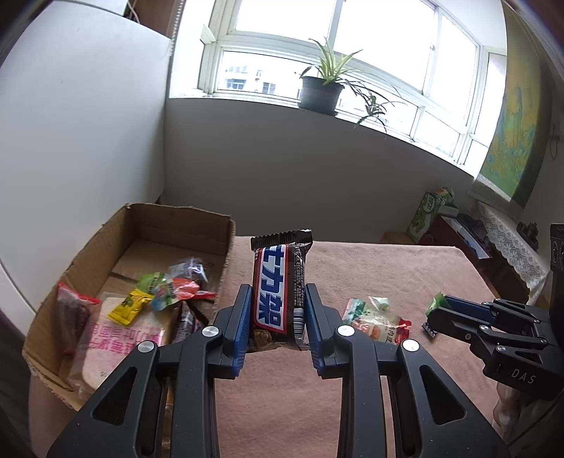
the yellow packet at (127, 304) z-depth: 153 millimeters
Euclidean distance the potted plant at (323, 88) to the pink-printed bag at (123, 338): 740 millimeters
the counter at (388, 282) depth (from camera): 309 millimeters
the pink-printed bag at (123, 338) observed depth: 126 millimeters
